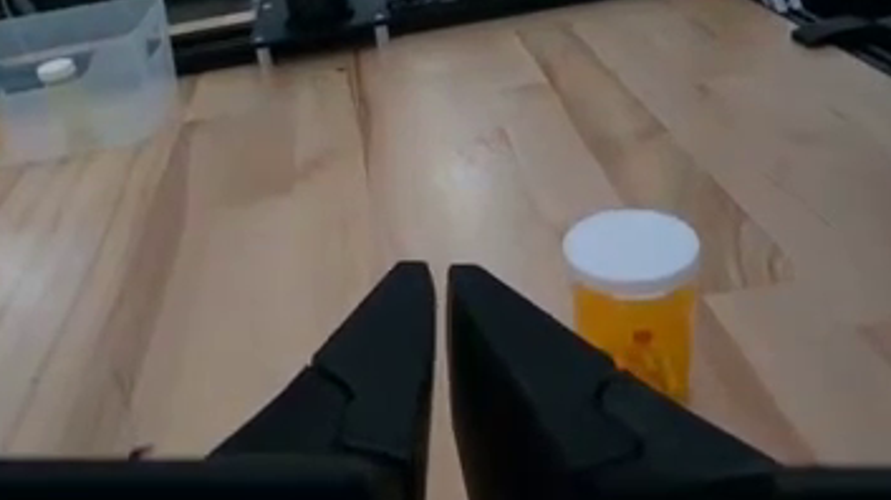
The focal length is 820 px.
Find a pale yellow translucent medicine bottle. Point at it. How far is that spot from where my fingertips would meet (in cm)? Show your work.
Where the fingertips would meet: pixel (453, 310), depth ≈ 11.0 cm
Pale yellow translucent medicine bottle: pixel (632, 248), depth ≈ 28.3 cm
Forward = object depth − fingertip depth = 28.3 − 11.0 = 17.3 cm
Right of the fingertips ≈ 7.8 cm
Down from the fingertips ≈ 0.9 cm
Distance = √(forward² + right² + down²) = √(17.3² + 7.8² + 0.9²) = 19.0 cm
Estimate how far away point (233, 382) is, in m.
0.352
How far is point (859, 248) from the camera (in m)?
0.366
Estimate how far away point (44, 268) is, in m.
0.467
